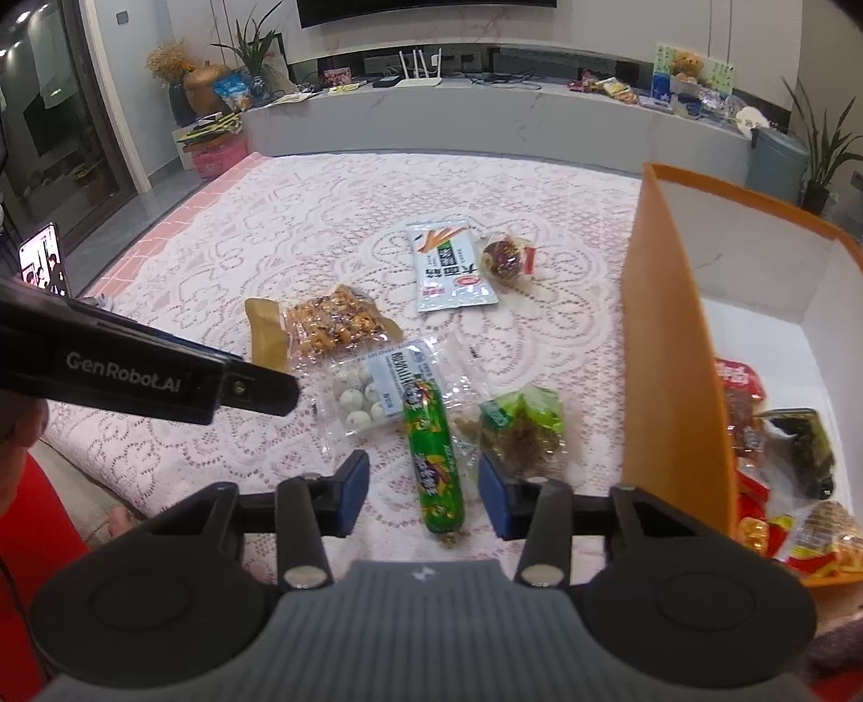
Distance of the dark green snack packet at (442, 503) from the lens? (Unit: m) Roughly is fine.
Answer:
Around 0.20 m.
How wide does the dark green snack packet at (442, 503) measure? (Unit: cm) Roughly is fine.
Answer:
Roughly 2 cm.
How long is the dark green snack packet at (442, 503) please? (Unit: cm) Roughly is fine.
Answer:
It's 9 cm long.
